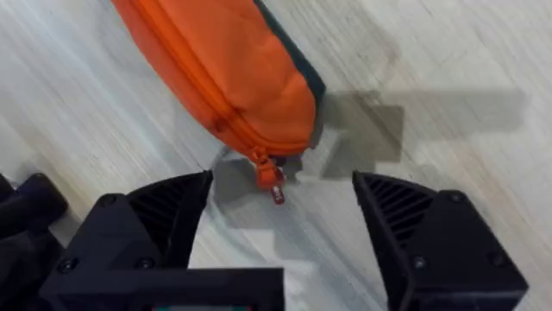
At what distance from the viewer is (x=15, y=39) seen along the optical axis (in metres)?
0.283

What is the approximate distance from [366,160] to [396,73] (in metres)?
0.069

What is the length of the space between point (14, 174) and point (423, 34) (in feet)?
1.284

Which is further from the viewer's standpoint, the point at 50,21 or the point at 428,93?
the point at 50,21

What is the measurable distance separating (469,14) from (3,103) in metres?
0.404

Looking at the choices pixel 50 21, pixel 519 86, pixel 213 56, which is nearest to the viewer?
pixel 213 56

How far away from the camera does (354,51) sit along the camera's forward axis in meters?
0.235

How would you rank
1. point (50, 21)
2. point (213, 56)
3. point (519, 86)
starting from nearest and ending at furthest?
1. point (213, 56)
2. point (519, 86)
3. point (50, 21)

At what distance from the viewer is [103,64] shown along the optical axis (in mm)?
273

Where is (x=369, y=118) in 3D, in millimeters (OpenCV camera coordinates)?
(69, -25, 243)

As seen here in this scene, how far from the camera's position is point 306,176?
26.1 cm

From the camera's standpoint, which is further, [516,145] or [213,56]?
[516,145]

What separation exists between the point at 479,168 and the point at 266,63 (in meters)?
0.177

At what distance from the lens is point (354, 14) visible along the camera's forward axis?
0.755 feet

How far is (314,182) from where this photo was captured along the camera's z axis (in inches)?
10.26

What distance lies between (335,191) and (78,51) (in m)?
0.253

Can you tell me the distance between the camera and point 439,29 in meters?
0.222

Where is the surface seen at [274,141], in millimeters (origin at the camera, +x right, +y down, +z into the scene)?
(-3, -6, 189)

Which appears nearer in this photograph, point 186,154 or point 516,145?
point 516,145

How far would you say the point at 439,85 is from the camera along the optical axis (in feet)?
0.754

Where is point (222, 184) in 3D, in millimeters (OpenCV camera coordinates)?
(-50, 29, 276)

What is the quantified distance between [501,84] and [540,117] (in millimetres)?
36

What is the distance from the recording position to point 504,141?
22.9cm
